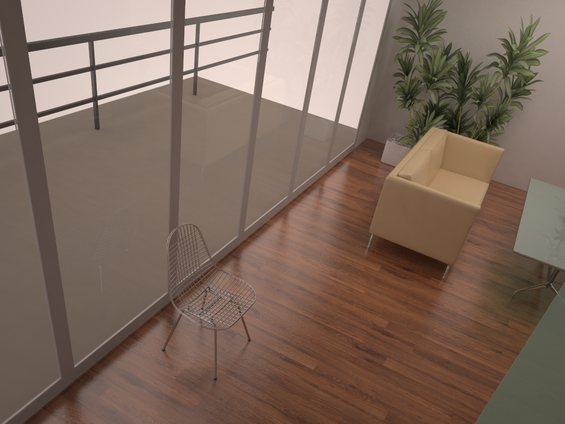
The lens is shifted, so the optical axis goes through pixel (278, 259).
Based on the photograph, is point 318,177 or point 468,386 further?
point 318,177

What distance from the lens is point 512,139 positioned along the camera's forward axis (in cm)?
645

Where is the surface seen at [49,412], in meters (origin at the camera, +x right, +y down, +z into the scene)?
(-1.38, 0.92, 2.93)

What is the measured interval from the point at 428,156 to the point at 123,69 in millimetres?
3408

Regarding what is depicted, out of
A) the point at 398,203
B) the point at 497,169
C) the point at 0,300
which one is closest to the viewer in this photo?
the point at 0,300

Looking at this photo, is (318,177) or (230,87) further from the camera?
(318,177)

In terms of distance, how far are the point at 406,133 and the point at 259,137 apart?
3125 millimetres

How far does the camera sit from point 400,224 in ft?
15.2

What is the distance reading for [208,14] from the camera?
113 inches

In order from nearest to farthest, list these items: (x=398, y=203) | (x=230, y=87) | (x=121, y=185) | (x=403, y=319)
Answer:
(x=121, y=185) → (x=230, y=87) → (x=403, y=319) → (x=398, y=203)

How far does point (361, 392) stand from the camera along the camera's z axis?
3410 mm

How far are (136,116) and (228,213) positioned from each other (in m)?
1.59

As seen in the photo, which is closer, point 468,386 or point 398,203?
point 468,386

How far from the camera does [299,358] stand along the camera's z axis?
3579mm

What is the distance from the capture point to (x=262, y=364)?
348 centimetres

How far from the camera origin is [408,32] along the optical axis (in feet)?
19.6

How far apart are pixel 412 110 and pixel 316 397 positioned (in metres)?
4.20

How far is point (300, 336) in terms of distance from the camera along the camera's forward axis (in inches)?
148

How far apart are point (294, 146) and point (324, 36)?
1.03 meters

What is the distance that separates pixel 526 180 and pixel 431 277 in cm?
299

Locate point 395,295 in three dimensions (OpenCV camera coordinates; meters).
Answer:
(1.04, 0.32, 4.37)

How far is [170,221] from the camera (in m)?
3.39

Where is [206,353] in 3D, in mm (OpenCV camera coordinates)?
(-519, 671, 3490)
